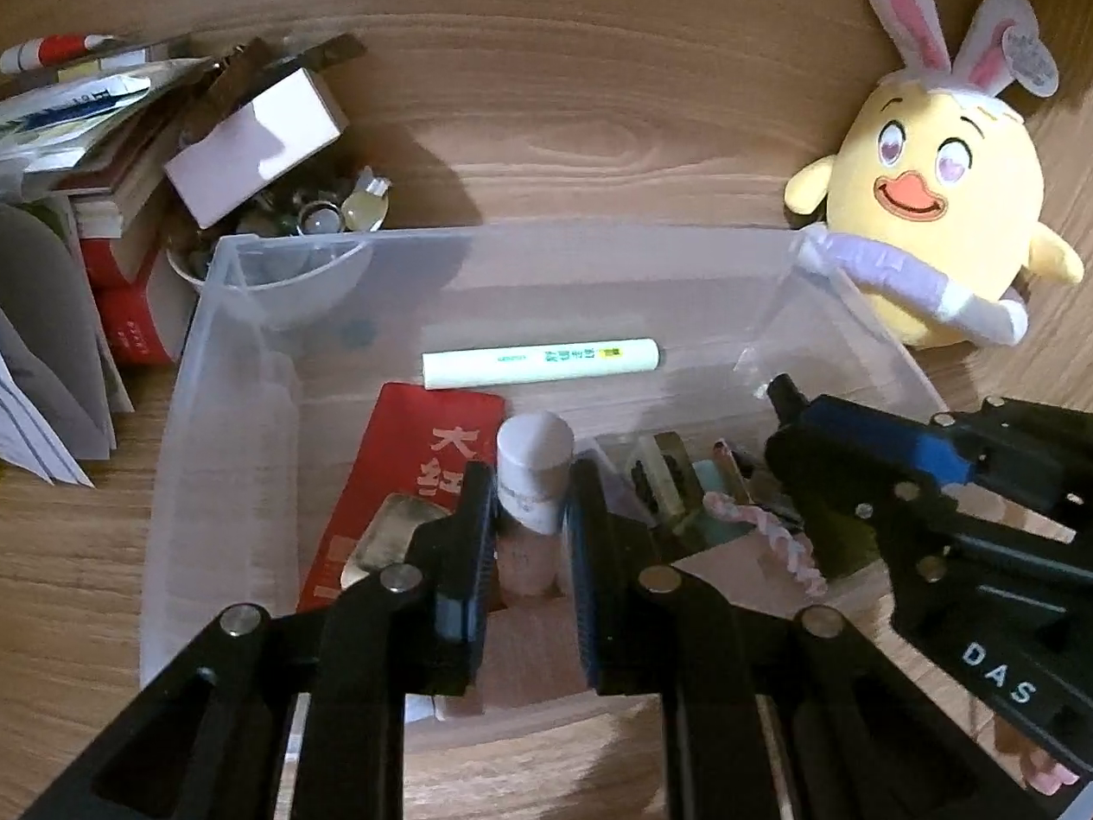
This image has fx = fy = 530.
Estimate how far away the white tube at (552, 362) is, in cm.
23.9
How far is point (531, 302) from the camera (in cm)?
21.9
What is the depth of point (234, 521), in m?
0.131
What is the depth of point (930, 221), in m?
0.233
